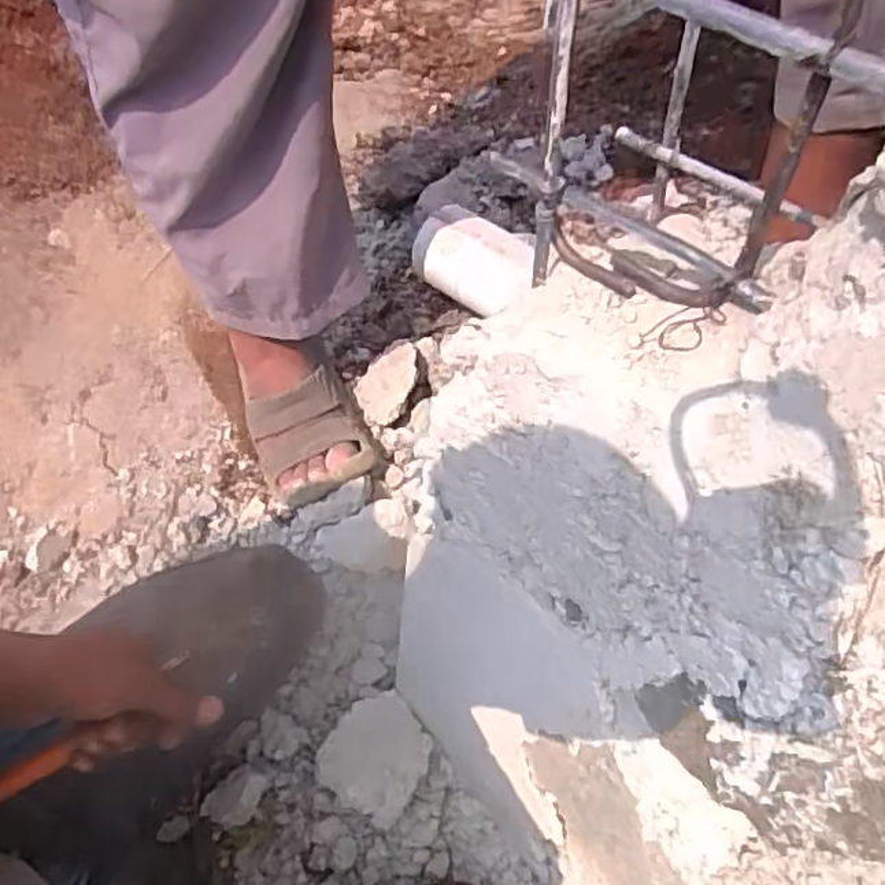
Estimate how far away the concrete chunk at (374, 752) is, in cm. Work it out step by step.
Edges: (409, 708), (342, 806)
Real size ≈ 11.0 cm
Apparent size = √((409 − 342)² + (806 − 708)²) = 119 px
Focal length ≈ 780 px
Distance = focal length × real size ÷ apparent size = 780 × 11.0 ÷ 119 = 72.1 cm
